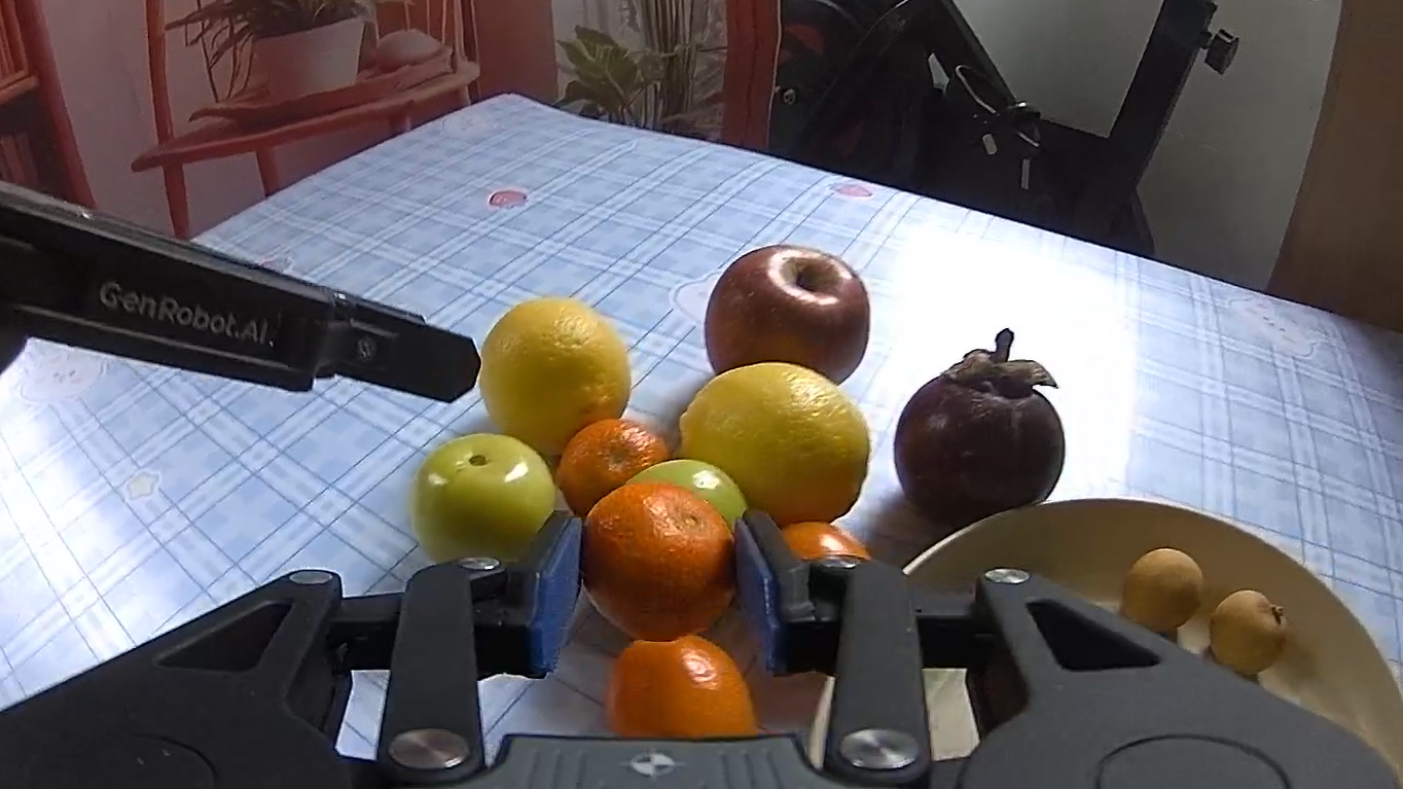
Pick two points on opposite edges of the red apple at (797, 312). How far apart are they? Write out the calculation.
Physical span: about 6.1 cm
Edge pixels: (708, 305), (870, 318)
Span in pixels = sqrt((870 - 708)^2 + (318 - 305)^2) = 163 px
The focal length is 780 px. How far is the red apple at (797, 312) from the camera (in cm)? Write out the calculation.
Distance from the camera = focal length * physical span / span in pixels = 780 * 6.1 / 163 = 29.2 cm
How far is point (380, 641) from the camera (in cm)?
8.5
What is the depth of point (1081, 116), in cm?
112.8
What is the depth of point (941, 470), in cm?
22.5
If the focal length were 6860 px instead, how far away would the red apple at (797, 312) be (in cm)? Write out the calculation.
Distance from the camera = focal length * physical span / span in pixels = 6860 * 6.1 / 163 = 256.7 cm
